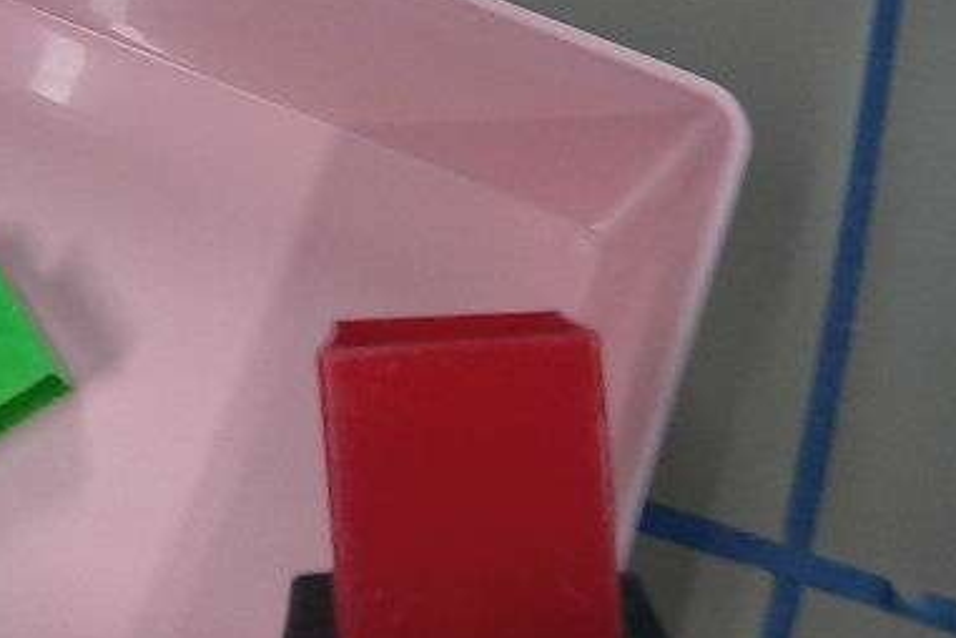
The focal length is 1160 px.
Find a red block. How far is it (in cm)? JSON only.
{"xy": [470, 496], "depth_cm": 13.3}
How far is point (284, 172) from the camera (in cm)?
37.8
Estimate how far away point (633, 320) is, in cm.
32.0
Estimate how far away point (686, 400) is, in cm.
37.2
